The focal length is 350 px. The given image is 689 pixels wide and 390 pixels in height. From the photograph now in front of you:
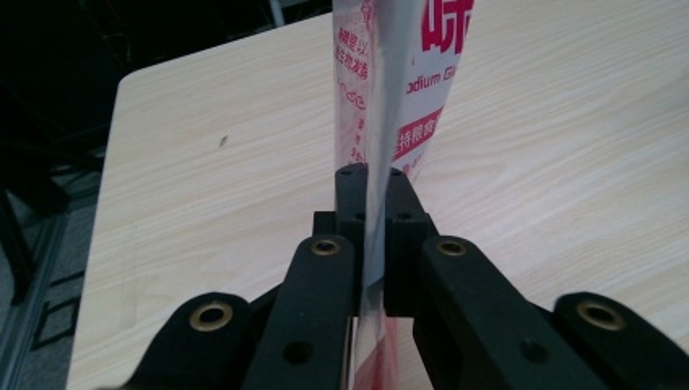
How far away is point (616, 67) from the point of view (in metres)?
0.314

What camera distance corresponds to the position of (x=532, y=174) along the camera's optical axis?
244mm

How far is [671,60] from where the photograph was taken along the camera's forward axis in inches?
12.18

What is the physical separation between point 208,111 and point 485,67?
278 mm

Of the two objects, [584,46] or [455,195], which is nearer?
[455,195]

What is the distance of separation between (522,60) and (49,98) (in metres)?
1.426

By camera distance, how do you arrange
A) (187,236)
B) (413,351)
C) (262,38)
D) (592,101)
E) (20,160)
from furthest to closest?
1. (20,160)
2. (262,38)
3. (592,101)
4. (187,236)
5. (413,351)

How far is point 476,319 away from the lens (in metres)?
0.054

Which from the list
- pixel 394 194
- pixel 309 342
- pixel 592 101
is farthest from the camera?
pixel 592 101

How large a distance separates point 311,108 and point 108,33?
147.6 centimetres

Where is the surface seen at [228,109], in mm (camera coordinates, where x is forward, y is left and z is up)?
(354, 117, 86)

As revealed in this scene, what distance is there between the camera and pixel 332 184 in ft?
0.867

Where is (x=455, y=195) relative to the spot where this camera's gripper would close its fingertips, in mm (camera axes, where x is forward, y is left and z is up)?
(129, -66, 2)

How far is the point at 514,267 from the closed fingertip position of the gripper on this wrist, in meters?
0.131

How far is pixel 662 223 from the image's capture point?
0.207 m

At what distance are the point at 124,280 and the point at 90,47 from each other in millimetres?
1335

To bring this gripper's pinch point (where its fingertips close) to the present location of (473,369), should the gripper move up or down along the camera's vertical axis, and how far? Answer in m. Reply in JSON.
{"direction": "down", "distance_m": 0.024}

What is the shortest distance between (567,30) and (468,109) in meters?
0.178

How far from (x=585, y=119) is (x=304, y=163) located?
0.733 ft

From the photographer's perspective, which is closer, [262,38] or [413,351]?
[413,351]

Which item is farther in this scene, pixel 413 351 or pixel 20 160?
pixel 20 160

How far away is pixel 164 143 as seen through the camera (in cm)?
32.9

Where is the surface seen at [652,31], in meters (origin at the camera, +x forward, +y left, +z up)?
(0.346, -0.304, 0.162)

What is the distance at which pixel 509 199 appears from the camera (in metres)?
0.233

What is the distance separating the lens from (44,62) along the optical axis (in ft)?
3.692

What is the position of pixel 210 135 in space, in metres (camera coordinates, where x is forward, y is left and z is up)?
(0.328, 0.125, 0.056)

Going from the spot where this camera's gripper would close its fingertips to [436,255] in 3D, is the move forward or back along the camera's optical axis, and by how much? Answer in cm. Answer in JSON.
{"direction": "back", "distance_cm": 4.0}
